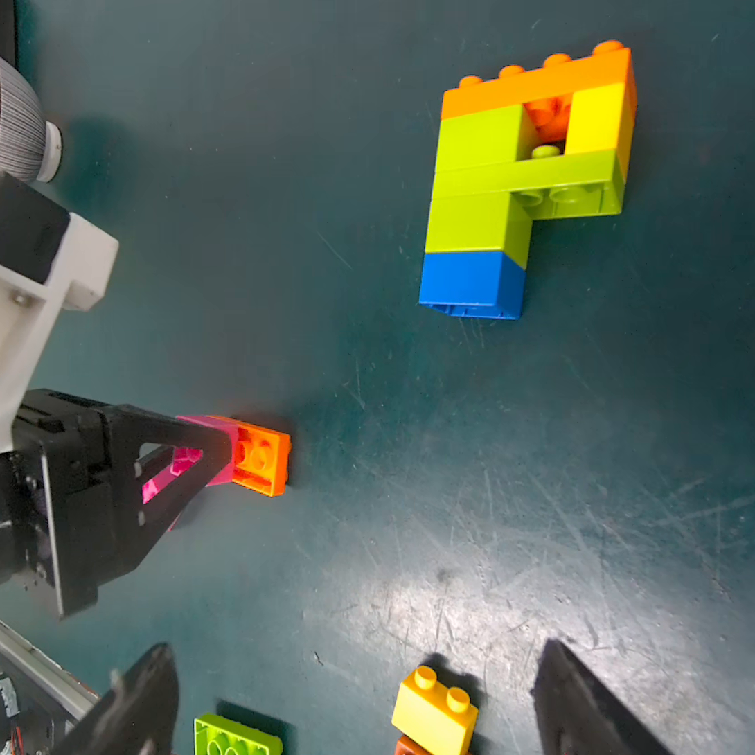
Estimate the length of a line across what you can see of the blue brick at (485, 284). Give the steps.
True size ≈ 4.0 cm
Edges: (422, 281), (524, 286)
Size in the image = sqrt((524 - 422)^2 + (286 - 281)^2) = 102 px
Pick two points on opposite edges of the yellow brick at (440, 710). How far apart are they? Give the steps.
True size ≈ 2.9 cm
Edges: (417, 742), (457, 688)
Size in the image = sqrt((457 - 417)^2 + (742 - 688)^2) = 67 px
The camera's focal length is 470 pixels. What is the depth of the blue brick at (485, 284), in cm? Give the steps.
Depth = focal length * true size / size in the image = 470 * 4.0 / 102 = 18.4 cm
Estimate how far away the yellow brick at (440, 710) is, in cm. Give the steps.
Depth = focal length * true size / size in the image = 470 * 2.9 / 67 = 20.3 cm
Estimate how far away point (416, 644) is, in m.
0.22
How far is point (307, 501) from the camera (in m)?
0.26
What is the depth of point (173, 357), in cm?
33.6
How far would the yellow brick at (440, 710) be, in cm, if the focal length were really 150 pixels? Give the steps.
Depth = focal length * true size / size in the image = 150 * 2.9 / 67 = 6.5 cm
